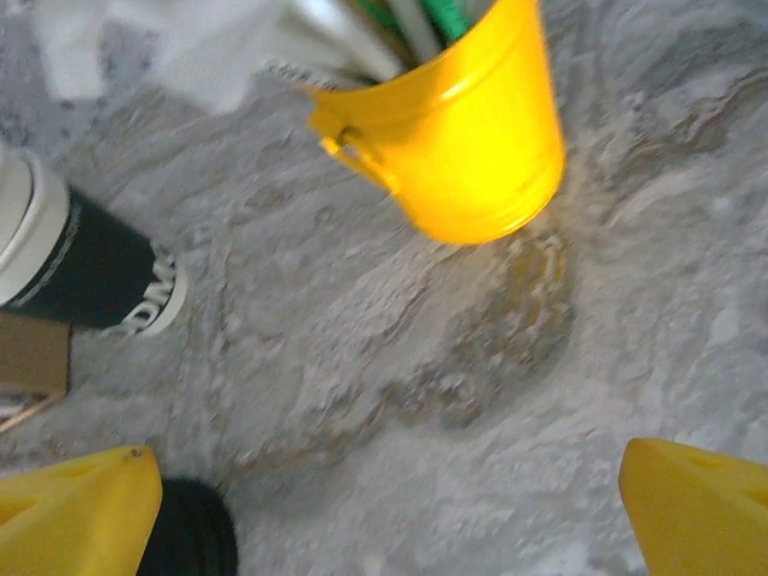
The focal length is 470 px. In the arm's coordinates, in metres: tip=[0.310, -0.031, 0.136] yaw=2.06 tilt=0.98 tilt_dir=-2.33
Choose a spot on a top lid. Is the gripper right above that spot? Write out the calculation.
Top lid: at (15, 171)
Going straight down, the gripper lands at: (516, 494)
Offset right in the image: about -0.187 m
Offset up in the image: about 0.139 m
Image right, in the arm's axes = (cos(yaw), sin(yaw)) = (cos(2.06), sin(2.06)) = (-0.470, 0.883)
Image up, in the arm's axes = (-sin(yaw), cos(yaw)) = (-0.883, -0.470)
Move = offset right * image right + offset up * image up = -0.187 * (-0.470, 0.883) + 0.139 * (-0.883, -0.470) = (-0.035, -0.230) m
New position = tip + move = (0.310, -0.031) + (-0.035, -0.230) = (0.275, -0.261) m
Length of the move = sqrt((-0.035)^2 + (-0.230)^2) = 0.233 m
Lined up (within 0.02 m)? 0.233 >= 0.02, so no
